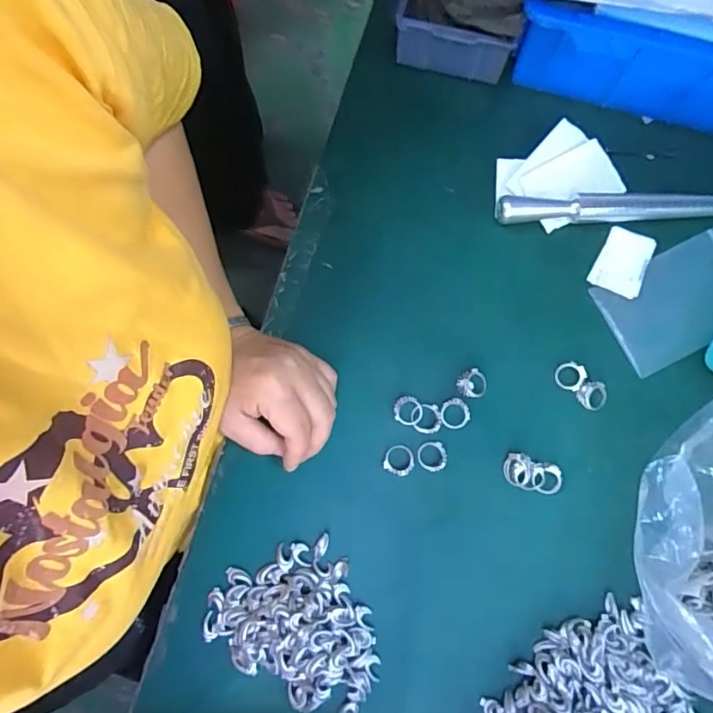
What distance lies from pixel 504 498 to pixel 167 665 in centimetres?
27.1

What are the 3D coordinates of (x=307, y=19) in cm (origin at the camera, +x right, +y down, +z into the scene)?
(-12.4, -86.2, 130.8)

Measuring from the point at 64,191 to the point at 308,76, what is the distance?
1248mm

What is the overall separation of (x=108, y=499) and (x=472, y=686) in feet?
0.947

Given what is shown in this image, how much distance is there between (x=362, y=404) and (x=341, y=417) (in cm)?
1.9

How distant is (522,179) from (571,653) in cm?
35.5

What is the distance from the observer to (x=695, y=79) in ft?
1.233

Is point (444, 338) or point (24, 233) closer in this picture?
point (24, 233)

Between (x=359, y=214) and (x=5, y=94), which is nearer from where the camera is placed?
(x=5, y=94)

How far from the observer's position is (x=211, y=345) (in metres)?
0.291

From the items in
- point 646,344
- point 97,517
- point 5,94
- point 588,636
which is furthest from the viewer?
point 646,344

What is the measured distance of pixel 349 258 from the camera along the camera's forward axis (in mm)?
415

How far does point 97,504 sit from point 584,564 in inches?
12.98

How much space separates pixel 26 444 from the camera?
0.195 meters

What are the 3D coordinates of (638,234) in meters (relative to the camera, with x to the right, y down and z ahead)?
(0.229, -0.099, 0.415)

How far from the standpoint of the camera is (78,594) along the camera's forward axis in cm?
25.3

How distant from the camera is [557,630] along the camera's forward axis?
0.368m

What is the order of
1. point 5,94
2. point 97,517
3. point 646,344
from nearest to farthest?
point 5,94 < point 97,517 < point 646,344

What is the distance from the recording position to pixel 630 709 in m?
0.341

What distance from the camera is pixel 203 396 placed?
0.294 metres

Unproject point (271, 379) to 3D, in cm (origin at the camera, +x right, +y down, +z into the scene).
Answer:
(-5.6, 1.5, 33.2)

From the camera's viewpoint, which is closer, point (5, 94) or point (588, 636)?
point (5, 94)

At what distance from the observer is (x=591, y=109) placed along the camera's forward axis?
1.415 ft
